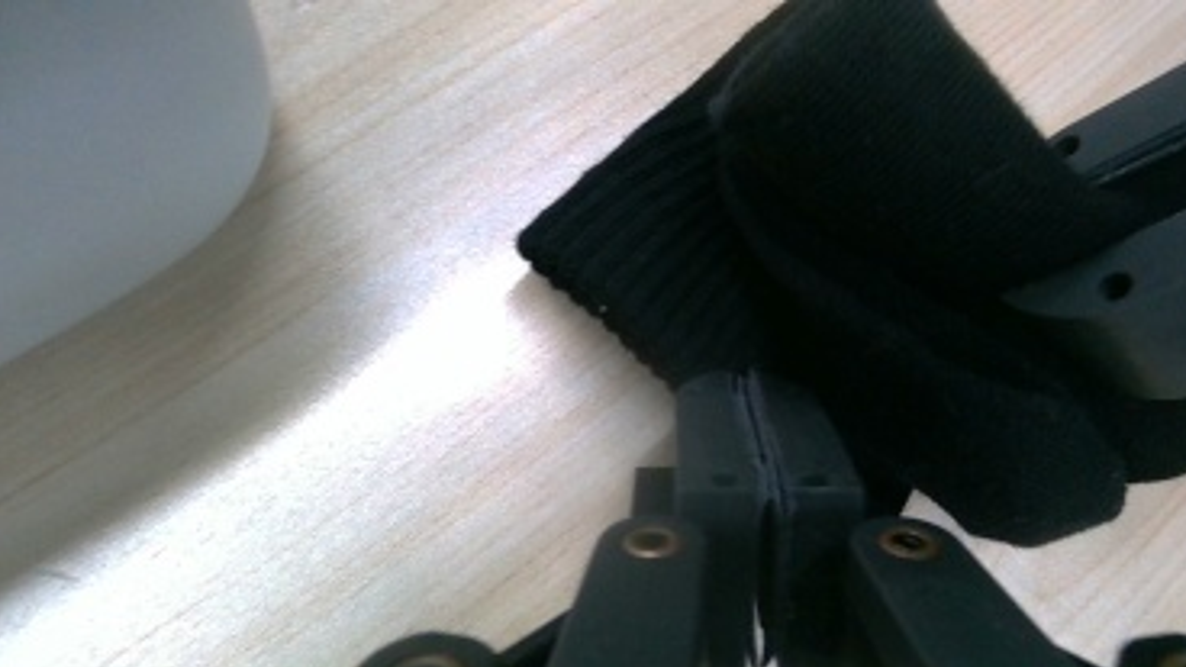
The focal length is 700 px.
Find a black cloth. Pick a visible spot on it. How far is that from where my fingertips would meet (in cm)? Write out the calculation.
Where the fingertips would meet: pixel (733, 433), depth ≈ 11.4 cm
Black cloth: pixel (807, 223), depth ≈ 8.7 cm
Ahead = object depth - fingertip depth = 8.7 - 11.4 = -2.7 cm
Right of the fingertips ≈ 0.7 cm
Down from the fingertips ≈ -2.8 cm
Straight-line distance = sqrt(ahead^2 + right^2 + down^2) = sqrt((-2.7)^2 + 0.7^2 + (-2.8)^2) = 4.0 cm
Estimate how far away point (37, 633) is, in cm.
9.0
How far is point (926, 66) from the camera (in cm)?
6.7
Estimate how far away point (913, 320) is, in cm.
8.6
